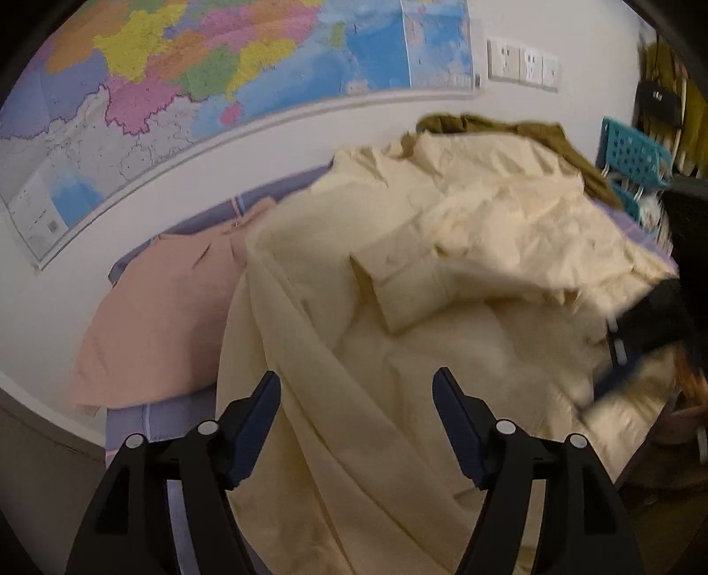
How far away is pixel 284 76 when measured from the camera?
0.27 metres

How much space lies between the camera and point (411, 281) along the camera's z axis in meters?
0.21

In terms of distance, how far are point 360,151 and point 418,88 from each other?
0.503 feet

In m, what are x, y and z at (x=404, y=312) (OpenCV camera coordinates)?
(0.038, 0.011, 0.211)

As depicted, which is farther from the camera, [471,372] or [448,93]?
[448,93]

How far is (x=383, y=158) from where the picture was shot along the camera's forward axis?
14.78 inches

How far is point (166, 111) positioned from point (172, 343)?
0.31 metres

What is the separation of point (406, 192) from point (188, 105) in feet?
1.08

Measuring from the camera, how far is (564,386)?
0.501 ft

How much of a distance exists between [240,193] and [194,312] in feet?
0.77

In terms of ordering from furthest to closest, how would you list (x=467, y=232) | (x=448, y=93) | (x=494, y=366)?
(x=448, y=93) > (x=467, y=232) > (x=494, y=366)

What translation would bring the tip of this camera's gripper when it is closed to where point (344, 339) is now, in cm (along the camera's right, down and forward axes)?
(-0.9, -0.2, 8.6)

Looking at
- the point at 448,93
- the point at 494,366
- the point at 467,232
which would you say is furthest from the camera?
the point at 448,93

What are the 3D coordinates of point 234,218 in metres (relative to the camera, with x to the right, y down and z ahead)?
(-0.187, -0.123, 0.376)

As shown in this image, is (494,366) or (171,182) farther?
(171,182)

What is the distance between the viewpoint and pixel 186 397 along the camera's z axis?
20.5cm

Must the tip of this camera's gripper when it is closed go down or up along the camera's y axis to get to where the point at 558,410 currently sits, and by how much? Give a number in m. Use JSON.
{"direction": "down", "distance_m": 0.044}

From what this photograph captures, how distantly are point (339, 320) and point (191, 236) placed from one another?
10.43 inches

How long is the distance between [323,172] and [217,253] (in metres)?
0.22

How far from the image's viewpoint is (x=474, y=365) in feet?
0.59

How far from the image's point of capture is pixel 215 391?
0.21m

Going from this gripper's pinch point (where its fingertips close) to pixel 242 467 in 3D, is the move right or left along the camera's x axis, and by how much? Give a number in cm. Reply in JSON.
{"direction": "left", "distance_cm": 3.4}

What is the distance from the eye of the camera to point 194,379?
205 mm

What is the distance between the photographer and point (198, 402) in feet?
0.66

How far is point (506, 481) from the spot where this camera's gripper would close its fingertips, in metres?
0.09

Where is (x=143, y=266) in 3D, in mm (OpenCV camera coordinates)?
(-297, -46, 292)

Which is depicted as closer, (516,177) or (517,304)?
(517,304)
